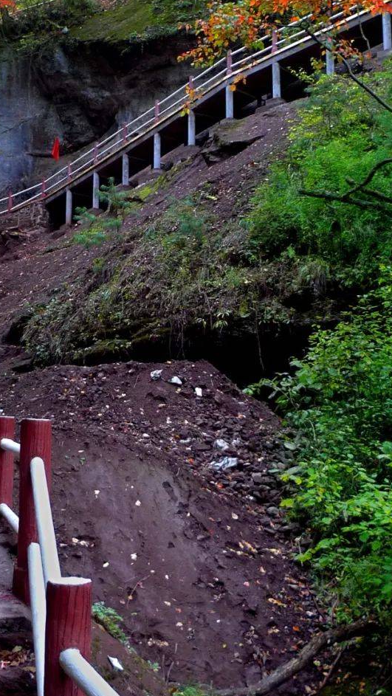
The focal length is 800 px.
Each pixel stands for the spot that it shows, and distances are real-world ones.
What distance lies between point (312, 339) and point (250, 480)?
66.8 inches

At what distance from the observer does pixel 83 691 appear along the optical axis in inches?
96.9

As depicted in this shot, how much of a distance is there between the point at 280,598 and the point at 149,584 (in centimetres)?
111

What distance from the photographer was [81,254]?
16363mm

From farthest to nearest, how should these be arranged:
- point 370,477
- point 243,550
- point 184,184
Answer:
point 184,184
point 243,550
point 370,477

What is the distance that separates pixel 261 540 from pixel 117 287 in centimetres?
524

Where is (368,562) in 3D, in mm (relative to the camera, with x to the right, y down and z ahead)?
(1081, 1357, 5236)

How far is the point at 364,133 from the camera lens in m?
10.2

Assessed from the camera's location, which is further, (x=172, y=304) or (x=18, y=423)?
(x=172, y=304)

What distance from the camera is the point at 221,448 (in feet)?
27.2

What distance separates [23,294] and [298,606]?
11038 mm

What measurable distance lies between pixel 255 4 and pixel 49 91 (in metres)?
18.6

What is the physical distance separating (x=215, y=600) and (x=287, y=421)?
9.32 feet

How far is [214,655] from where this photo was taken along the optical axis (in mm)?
5983

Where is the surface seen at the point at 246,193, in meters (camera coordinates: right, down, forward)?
(0.74, -2.33, 12.02)

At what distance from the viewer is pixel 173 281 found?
10693 millimetres

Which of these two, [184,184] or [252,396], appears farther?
[184,184]

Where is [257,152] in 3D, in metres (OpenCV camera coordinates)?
(1.04, -3.35, 13.69)

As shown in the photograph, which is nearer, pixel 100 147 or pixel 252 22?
pixel 252 22

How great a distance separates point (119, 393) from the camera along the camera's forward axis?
8.99 metres

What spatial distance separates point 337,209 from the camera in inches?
375

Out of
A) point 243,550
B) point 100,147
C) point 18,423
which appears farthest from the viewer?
point 100,147

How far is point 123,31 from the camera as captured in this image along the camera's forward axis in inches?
946
